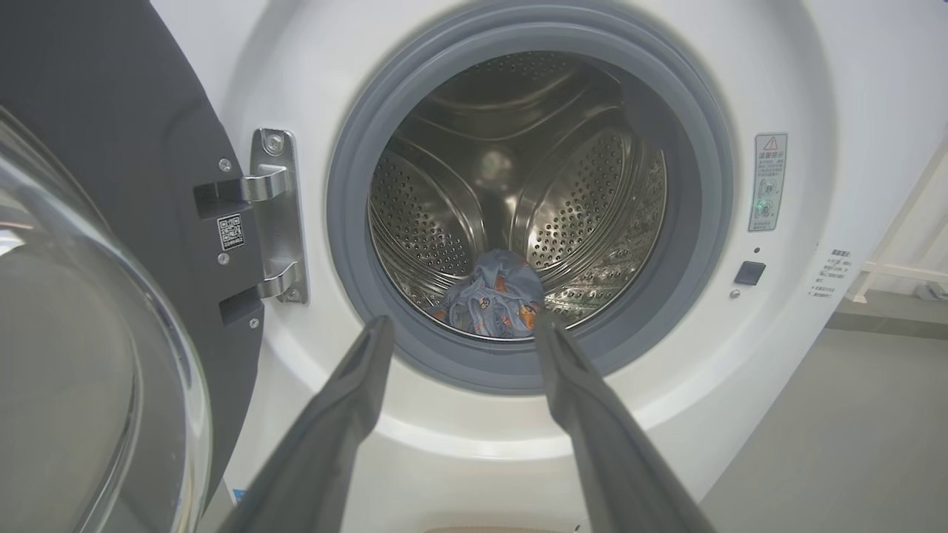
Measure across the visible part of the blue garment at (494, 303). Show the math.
True size ≈ 10.5 cm
Edges: (468, 278), (528, 336)
Size in the image = √((528 - 468)² + (336 - 278)²) = 83 px
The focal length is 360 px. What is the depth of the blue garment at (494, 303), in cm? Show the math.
Distance = focal length · true size / size in the image = 360 · 10.5 / 83 = 45.5 cm
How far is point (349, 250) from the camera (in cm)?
27.8
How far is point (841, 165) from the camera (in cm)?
24.8
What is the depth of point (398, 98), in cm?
23.0
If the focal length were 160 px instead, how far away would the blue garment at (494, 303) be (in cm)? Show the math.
Distance = focal length · true size / size in the image = 160 · 10.5 / 83 = 20.2 cm
